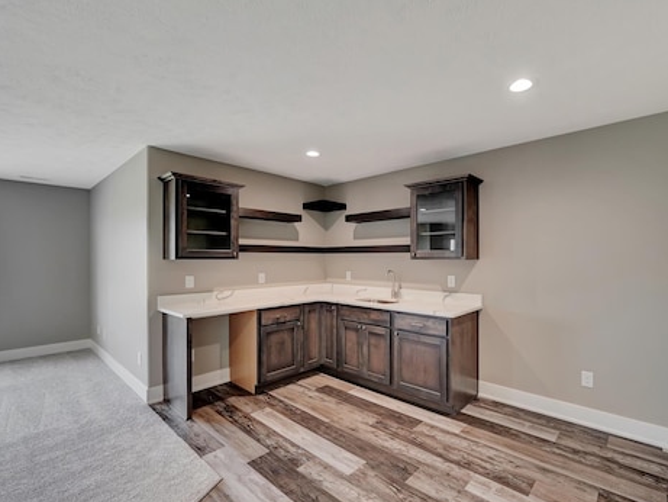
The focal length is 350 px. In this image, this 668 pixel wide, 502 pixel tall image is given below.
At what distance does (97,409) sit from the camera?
3437 millimetres

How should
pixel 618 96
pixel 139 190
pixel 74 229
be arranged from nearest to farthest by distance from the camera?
pixel 618 96
pixel 139 190
pixel 74 229

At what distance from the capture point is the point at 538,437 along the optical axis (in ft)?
8.21

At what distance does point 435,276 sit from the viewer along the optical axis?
3765 mm

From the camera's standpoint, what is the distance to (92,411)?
3.41 m

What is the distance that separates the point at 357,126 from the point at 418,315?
1762mm

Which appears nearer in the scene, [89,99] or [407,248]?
[89,99]

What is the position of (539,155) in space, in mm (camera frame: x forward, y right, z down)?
(3026, 1870, -846)

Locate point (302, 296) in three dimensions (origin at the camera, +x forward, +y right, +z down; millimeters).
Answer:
(4598, -382, 616)

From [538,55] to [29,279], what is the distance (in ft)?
21.7

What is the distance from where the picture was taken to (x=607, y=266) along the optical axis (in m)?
2.60

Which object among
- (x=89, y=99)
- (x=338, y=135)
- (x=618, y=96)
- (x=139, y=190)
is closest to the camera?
(x=618, y=96)

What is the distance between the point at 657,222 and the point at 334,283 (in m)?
3.56

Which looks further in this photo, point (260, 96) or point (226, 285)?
point (226, 285)

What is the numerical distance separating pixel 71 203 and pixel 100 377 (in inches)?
112

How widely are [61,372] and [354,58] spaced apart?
198 inches

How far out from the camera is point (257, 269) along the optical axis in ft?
14.3

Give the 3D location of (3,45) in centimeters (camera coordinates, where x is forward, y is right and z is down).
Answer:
(204, -166, -103)

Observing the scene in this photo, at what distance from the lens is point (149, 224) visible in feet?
11.7

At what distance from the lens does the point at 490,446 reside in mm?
2431

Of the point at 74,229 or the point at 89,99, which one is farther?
the point at 74,229

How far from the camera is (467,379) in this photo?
3150 mm

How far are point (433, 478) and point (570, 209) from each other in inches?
94.4
